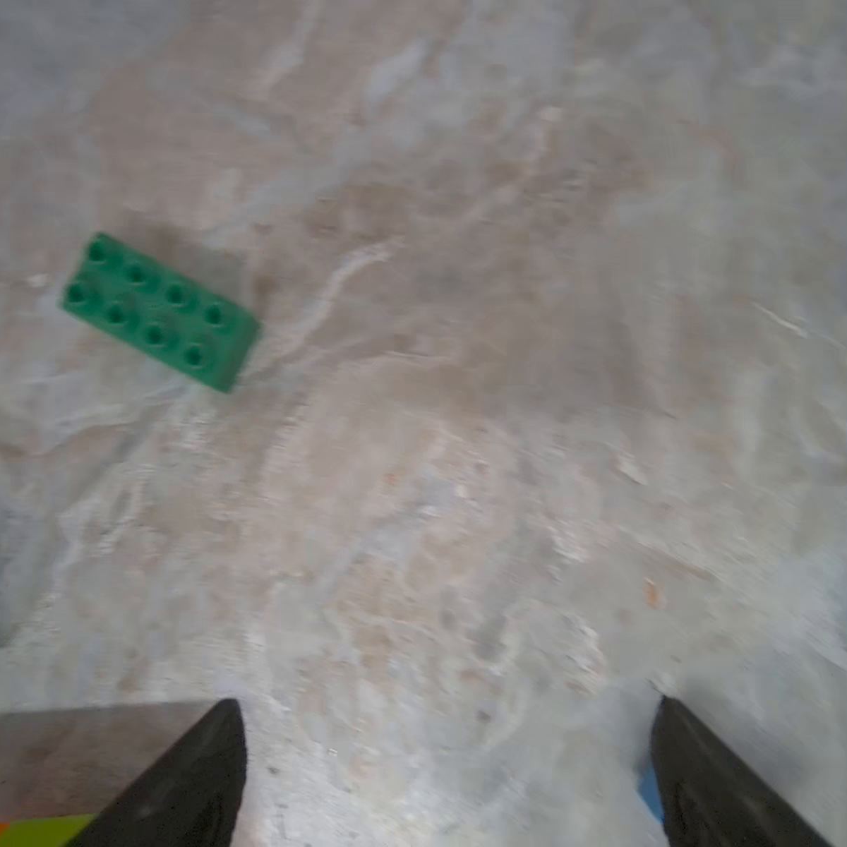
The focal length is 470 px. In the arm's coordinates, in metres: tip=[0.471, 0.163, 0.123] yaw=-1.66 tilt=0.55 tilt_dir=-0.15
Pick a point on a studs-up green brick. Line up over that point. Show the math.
Studs-up green brick: at (159, 312)
Where the gripper would land: (433, 597)
Error right in the picture ≈ -0.107 m
Error up in the picture ≈ 0.107 m
Picture right, in the arm's axes = (cos(yaw), sin(yaw)) = (cos(-1.66), sin(-1.66)) = (-0.089, -0.996)
Picture up, in the arm's axes = (-sin(yaw), cos(yaw)) = (0.996, -0.089)
Move = error right · picture right + error up · picture up = -0.107 · (-0.089, -0.996) + 0.107 · (0.996, -0.089) = (0.116, 0.097) m
New position = tip + move = (0.471, 0.163) + (0.116, 0.097) = (0.587, 0.260) m
Length of the move = √(0.116² + 0.097²) = 0.151 m
Lined up before moving (within 0.02 m)? 0.151 ≥ 0.02, so no
